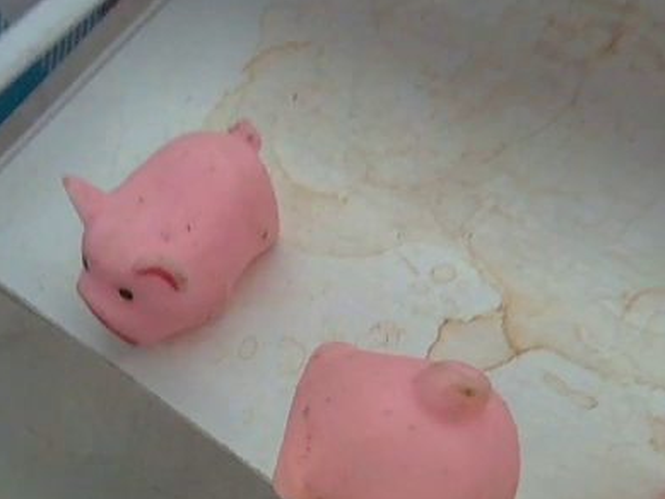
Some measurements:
how far away is point (x=17, y=214) from the camera in this shot
[A] 0.808 m [B] 0.482 m [C] 0.172 m [D] 0.288 m
[C]
Which is further off, point (x=479, y=498) or the top tier at pixel (x=616, y=110)?
[A] point (x=479, y=498) [B] the top tier at pixel (x=616, y=110)
[B]
Next: depth of point (x=289, y=65) minus depth of point (x=573, y=154).
0.027 m
I'd like the distance from the camera to point (x=182, y=226).
[A] 0.283 m [B] 0.134 m
[B]
